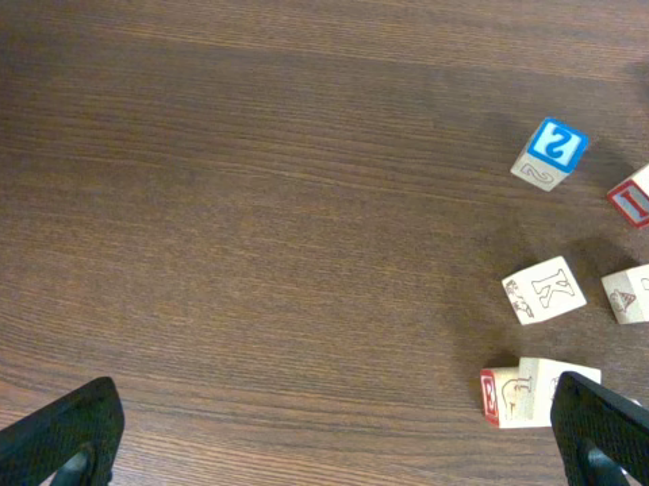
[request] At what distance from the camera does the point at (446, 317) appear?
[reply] That's 277 mm.
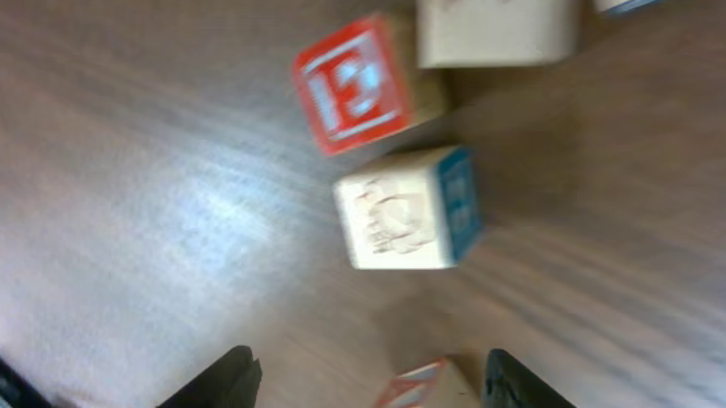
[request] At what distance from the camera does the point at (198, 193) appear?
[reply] That's 211 mm.
